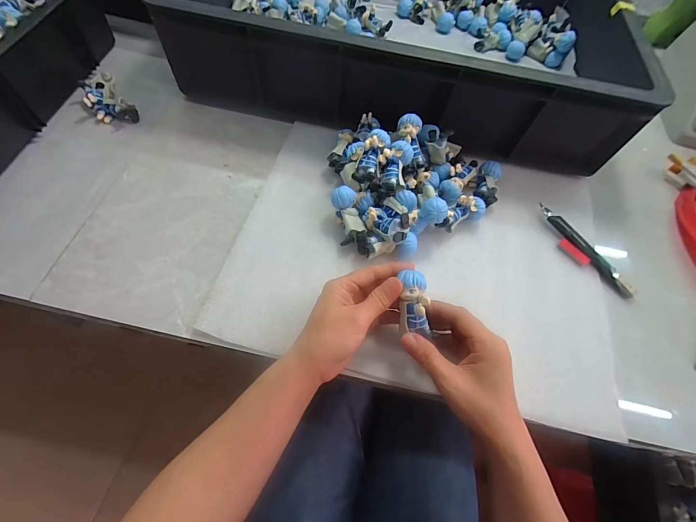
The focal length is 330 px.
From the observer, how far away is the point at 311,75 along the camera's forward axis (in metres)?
0.396

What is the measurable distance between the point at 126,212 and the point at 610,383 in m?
0.543

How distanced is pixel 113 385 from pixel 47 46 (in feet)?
5.878

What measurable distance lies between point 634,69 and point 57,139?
720 millimetres

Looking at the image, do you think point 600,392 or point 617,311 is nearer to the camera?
point 600,392

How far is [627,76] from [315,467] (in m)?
0.614

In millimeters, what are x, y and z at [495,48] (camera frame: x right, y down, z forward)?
(263, -377, 581)

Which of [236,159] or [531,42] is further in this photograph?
[531,42]

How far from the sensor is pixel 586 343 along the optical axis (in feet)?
1.111

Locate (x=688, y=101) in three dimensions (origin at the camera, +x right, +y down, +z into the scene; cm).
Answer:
(54.1, -25.4, 51.9)

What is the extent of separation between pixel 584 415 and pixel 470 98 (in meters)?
0.357

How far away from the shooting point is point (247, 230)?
36.1 centimetres

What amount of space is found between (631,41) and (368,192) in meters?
0.395

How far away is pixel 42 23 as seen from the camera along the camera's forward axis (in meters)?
0.382

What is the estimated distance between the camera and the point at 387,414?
0.476 meters

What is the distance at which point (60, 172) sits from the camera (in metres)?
0.390

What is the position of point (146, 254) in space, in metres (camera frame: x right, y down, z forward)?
(-0.213, -0.007, 0.347)

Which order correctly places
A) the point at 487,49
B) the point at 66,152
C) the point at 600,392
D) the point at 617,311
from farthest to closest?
1. the point at 487,49
2. the point at 66,152
3. the point at 617,311
4. the point at 600,392

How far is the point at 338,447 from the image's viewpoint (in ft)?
1.361

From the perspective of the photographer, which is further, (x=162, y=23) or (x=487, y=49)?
(x=487, y=49)

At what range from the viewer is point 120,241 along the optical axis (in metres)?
0.352

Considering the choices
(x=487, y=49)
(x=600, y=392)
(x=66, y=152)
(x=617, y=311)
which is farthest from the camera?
(x=487, y=49)

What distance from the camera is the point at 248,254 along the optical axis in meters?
0.349
